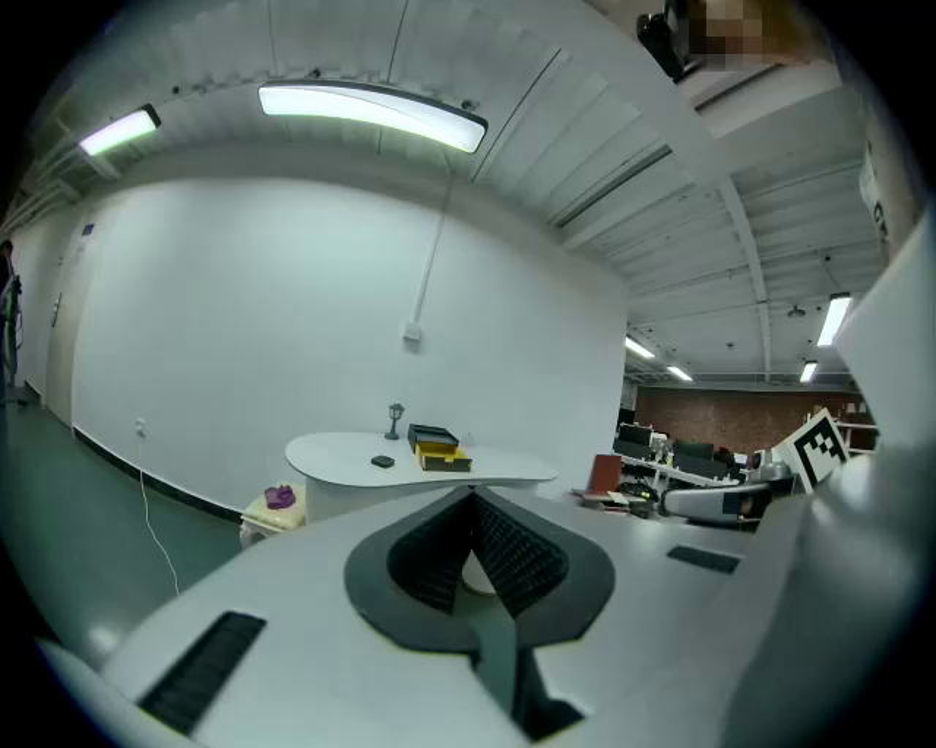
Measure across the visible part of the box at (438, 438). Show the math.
Physical size: about 24.1 cm
Edges: (408, 437), (458, 440)
Size in pixels = sqrt((458 - 408)^2 + (440 - 437)^2) = 50 px
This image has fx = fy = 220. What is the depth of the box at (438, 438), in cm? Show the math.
Depth = focal length * physical size / size in pixels = 220 * 24.1 / 50 = 106.0 cm
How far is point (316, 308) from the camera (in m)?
1.03
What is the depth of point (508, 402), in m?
1.45
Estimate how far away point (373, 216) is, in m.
1.12
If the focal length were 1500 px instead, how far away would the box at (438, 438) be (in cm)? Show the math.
Depth = focal length * physical size / size in pixels = 1500 * 24.1 / 50 = 723.0 cm
